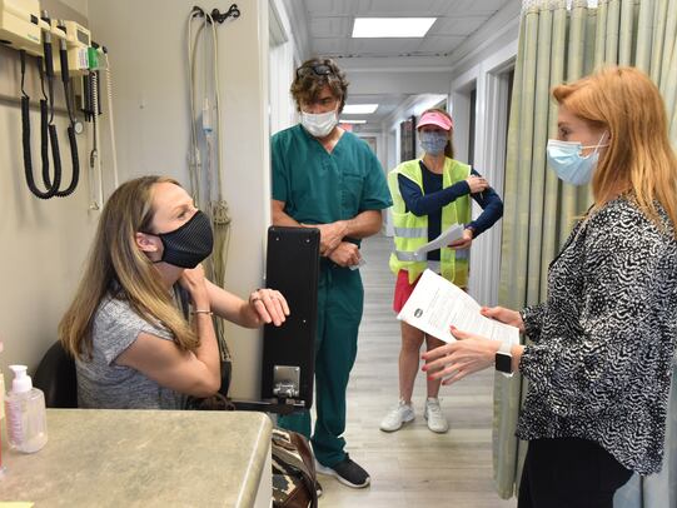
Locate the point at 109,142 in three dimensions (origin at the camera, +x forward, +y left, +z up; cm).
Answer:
(171, 75, 37)

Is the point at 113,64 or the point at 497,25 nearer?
the point at 113,64

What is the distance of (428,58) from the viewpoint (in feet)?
17.9

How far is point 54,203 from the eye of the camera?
4.72 ft

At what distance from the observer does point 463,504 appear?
2080 millimetres

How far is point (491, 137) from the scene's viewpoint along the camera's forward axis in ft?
14.0

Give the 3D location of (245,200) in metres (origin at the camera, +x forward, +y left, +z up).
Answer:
(1.78, 0.31, 0.18)

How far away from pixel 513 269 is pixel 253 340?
3.26ft

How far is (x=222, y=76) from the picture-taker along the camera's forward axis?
172 cm

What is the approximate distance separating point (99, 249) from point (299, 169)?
36.9 inches

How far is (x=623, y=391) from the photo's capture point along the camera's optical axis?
42.0 inches

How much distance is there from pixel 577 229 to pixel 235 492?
2.93 feet

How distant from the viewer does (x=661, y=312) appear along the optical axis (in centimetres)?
104

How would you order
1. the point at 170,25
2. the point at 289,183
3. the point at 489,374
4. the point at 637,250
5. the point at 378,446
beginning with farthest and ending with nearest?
1. the point at 489,374
2. the point at 378,446
3. the point at 289,183
4. the point at 170,25
5. the point at 637,250

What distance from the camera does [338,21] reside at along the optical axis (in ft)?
13.7

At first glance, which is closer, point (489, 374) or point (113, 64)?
point (113, 64)

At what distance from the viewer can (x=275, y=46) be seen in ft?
10.4

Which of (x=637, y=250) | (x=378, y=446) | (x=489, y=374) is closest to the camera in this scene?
(x=637, y=250)

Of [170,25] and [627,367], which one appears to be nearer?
[627,367]

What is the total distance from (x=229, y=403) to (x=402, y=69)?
4804 mm

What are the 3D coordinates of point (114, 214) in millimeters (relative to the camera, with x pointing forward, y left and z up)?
(1283, 549, 97)

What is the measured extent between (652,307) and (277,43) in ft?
8.86

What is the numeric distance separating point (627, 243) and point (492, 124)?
3436 millimetres
